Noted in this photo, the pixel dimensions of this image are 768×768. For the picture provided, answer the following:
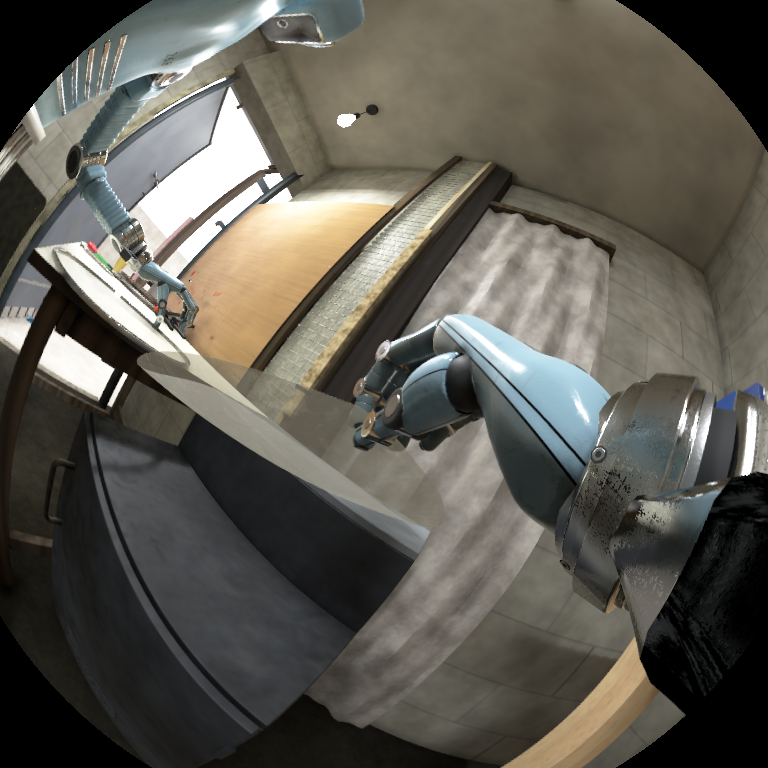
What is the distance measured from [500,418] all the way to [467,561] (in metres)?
0.59

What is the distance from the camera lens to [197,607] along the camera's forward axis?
0.14m

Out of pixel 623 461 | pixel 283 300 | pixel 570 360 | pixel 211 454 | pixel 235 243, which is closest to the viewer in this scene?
pixel 623 461

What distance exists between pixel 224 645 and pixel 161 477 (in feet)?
0.86

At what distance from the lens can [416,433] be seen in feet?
0.45

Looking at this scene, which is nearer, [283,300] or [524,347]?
[524,347]

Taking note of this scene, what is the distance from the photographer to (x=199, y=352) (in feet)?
2.79

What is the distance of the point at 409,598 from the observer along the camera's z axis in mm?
479

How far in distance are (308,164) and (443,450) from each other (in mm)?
2124

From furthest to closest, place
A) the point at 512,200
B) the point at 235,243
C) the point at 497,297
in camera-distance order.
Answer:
the point at 235,243, the point at 512,200, the point at 497,297

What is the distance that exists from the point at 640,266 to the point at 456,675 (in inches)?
64.94

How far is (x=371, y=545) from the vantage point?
0.28 metres

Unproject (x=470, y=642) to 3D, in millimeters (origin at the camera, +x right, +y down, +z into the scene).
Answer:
(217, 650, 432)

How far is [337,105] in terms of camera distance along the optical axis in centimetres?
107.6

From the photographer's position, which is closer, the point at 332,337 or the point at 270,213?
the point at 332,337

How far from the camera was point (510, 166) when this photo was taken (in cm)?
102.4

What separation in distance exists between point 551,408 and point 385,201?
1.54 meters

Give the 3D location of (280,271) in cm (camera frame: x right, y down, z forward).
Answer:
(-39.4, -42.8, 91.7)

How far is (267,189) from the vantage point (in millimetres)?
1437

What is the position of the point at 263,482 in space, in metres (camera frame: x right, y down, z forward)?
(-0.171, 0.140, 0.340)

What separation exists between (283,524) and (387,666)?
0.52 m

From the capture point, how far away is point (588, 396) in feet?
0.18

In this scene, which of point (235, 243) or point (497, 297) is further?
point (235, 243)
